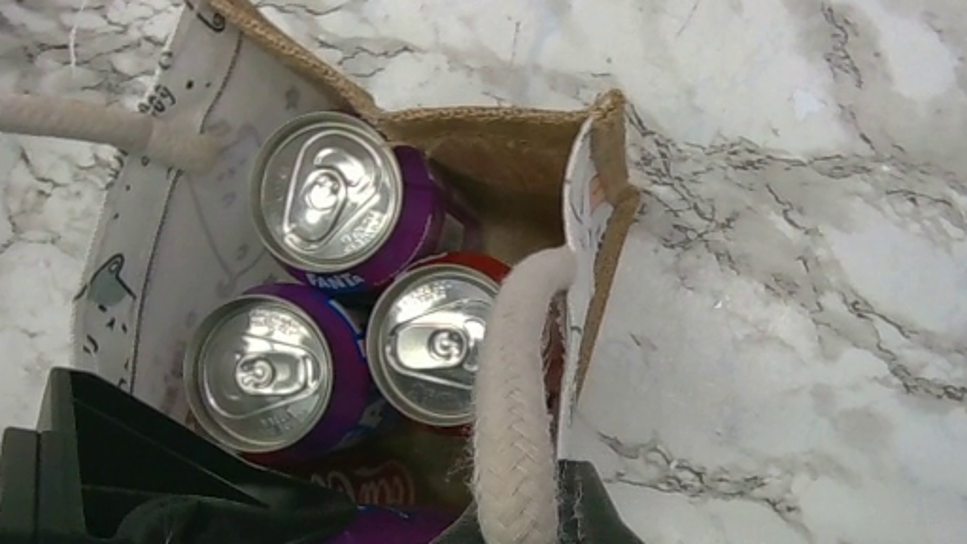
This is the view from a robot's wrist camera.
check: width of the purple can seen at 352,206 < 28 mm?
no
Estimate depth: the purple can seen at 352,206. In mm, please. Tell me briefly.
About 249 mm from the camera.
